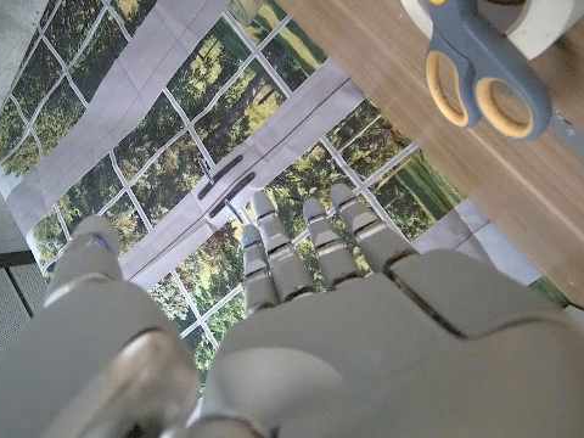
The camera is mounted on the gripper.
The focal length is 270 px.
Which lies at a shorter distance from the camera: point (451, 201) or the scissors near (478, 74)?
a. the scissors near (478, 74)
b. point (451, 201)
a. the scissors near (478, 74)

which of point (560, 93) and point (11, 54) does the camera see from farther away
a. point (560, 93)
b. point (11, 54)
b. point (11, 54)

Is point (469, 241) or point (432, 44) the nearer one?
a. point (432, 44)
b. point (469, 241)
a. point (432, 44)

